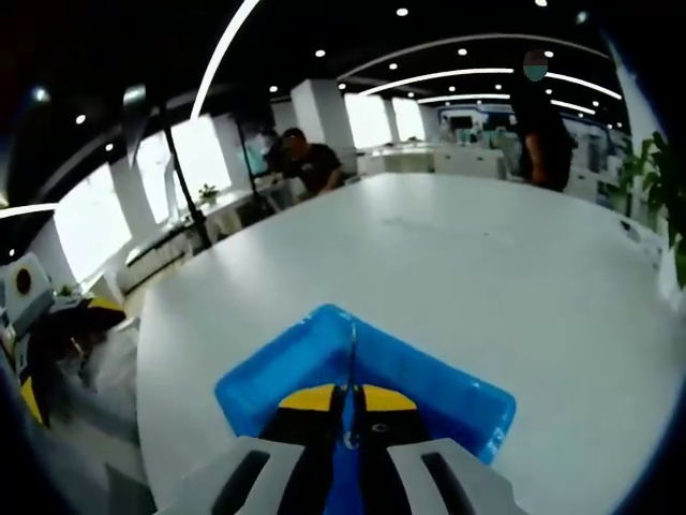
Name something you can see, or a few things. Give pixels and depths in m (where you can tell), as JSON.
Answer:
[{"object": "container", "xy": [288, 371], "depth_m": 0.178}, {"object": "tweezers", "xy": [352, 354]}]

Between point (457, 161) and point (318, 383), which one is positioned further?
point (457, 161)

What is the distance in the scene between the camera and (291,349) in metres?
0.176

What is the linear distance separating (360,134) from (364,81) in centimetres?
128.3

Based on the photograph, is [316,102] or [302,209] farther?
[316,102]

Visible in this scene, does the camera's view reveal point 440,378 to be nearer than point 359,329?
Yes

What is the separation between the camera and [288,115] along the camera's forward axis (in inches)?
139.97

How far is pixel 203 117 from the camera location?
2672 millimetres

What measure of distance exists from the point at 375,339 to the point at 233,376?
0.111m

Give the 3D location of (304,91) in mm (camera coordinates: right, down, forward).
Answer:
(-679, -3043, 2823)

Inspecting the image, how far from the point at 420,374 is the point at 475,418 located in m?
0.050

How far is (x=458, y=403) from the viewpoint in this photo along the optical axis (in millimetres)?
114

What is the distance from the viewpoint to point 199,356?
9.35 inches

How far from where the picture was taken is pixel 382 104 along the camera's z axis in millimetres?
4320

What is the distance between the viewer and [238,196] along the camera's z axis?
2.080m

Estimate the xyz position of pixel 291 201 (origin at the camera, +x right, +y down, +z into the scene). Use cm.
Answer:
(-54.2, -72.9, 212.2)

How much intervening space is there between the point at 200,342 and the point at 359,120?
17.275ft

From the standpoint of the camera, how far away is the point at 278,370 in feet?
0.559
